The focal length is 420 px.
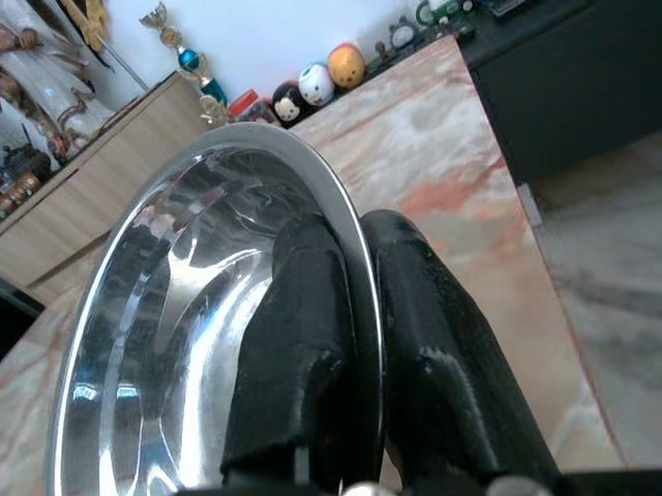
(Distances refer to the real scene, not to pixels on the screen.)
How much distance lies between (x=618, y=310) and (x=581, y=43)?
55.9 cm

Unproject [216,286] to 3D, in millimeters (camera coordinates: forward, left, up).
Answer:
(173, 46, -19)

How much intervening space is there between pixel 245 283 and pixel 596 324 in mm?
965

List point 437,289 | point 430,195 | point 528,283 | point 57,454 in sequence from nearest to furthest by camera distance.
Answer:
1. point 437,289
2. point 57,454
3. point 528,283
4. point 430,195

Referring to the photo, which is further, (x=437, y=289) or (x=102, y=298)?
(x=102, y=298)

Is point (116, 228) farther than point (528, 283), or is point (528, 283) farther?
point (528, 283)

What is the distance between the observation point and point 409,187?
0.340 metres

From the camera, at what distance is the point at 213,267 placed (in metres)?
0.172

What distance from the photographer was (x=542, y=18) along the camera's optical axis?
2.638ft

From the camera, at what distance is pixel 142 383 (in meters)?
0.168

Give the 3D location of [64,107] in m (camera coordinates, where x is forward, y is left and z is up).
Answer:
(1.209, 0.766, 0.388)

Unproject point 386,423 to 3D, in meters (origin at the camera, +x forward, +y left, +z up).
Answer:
(0.063, -0.009, -0.028)

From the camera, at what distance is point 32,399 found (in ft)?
1.659

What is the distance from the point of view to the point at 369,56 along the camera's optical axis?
125.1cm

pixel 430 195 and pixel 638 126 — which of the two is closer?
pixel 430 195

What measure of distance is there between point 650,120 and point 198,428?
108.2 centimetres

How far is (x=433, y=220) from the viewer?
0.290 m

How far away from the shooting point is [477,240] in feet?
0.825

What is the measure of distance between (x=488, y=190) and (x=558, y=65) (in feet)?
2.404

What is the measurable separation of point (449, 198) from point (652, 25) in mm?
820

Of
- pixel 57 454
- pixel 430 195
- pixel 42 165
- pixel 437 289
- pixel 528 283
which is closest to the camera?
pixel 437 289

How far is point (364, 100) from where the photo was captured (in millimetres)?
567

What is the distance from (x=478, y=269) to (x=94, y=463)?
0.201 metres
